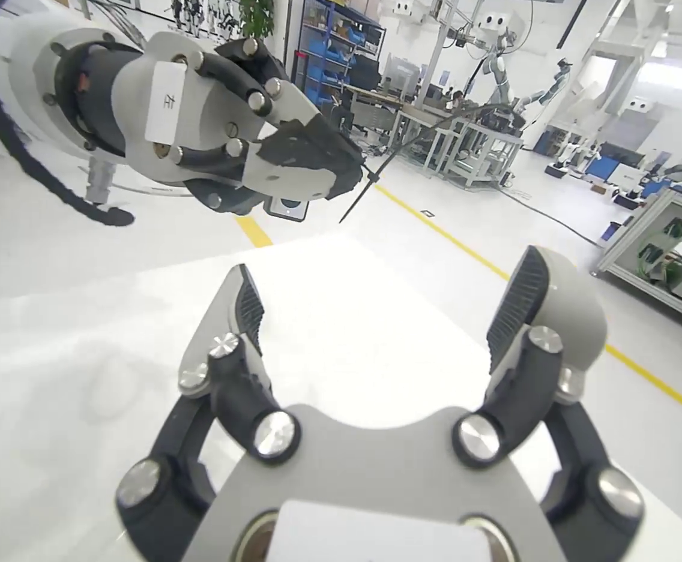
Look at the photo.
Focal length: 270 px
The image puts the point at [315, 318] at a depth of 0.42 m.
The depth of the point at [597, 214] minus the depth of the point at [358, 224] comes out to 1.56 m.
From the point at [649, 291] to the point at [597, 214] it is 2.51 m.
